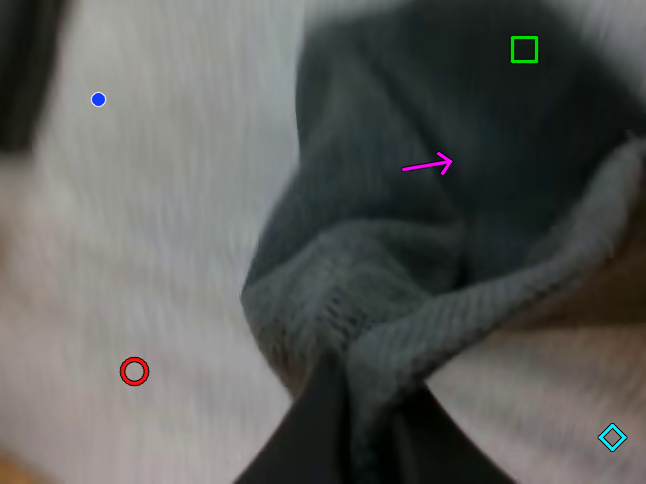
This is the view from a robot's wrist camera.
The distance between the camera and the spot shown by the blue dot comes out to 345 millimetres.
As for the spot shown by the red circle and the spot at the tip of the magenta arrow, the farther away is the spot shown by the red circle.
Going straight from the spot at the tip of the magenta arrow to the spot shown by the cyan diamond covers 142 millimetres.
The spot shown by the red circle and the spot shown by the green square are 257 millimetres apart.
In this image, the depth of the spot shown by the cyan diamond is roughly 275 millimetres.
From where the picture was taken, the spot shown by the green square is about 272 millimetres away.
